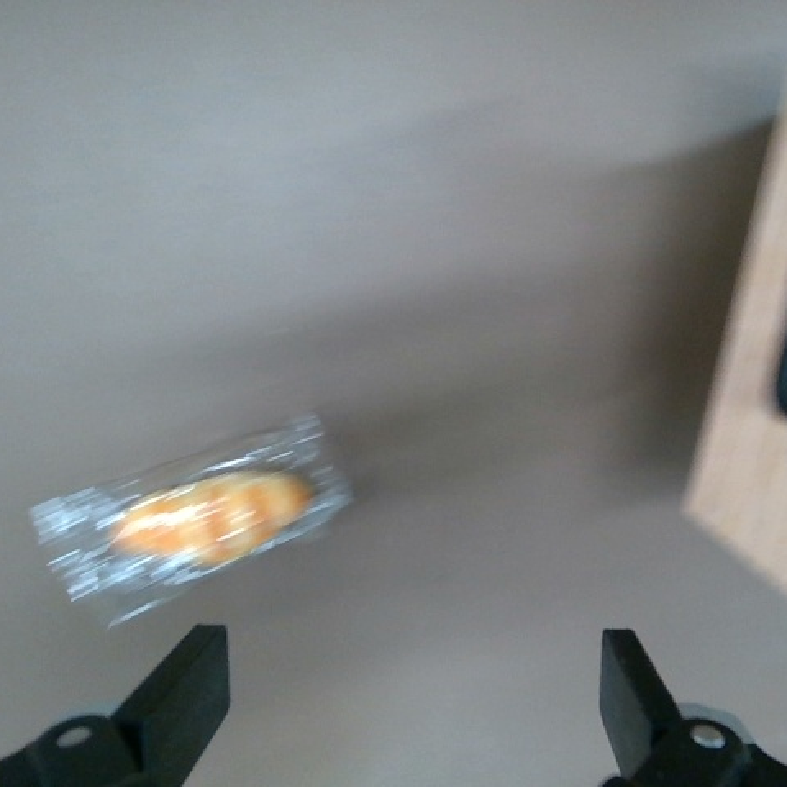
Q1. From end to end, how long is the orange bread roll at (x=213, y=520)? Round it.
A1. I'd put the orange bread roll at (x=213, y=520) at 15cm.

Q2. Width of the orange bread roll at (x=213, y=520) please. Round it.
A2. Probably around 6cm.

